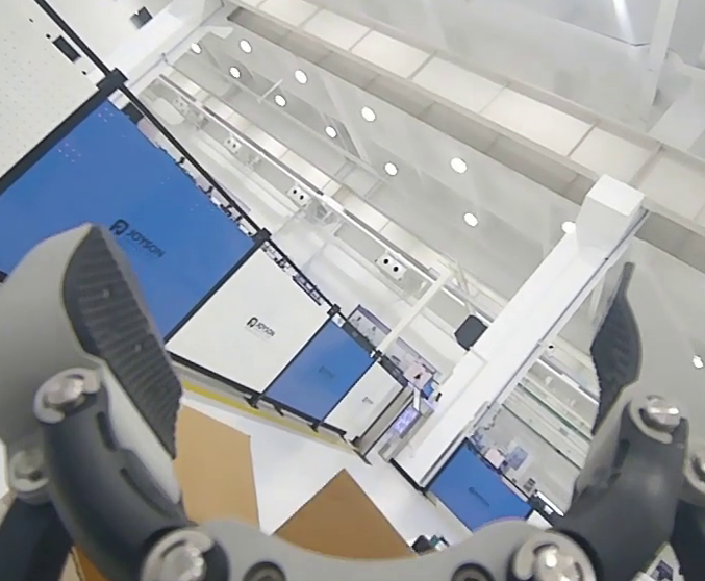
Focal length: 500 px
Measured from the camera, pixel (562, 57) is twenty-eight feet away.
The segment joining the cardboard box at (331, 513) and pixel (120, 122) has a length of eight feet.
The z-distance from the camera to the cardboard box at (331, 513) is two feet.
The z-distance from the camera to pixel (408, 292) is thirty-nine feet.
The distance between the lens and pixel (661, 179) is twenty-five feet.
